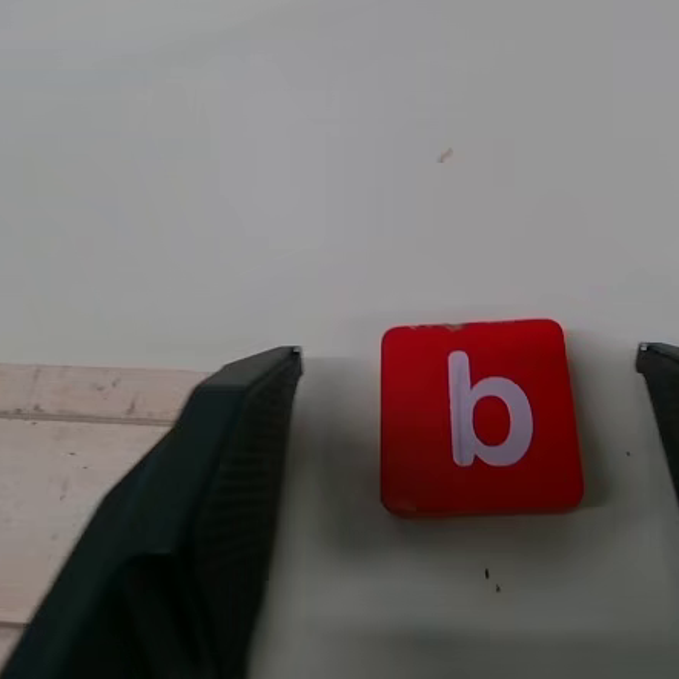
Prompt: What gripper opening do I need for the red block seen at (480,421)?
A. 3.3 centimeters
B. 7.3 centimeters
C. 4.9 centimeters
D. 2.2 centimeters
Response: A

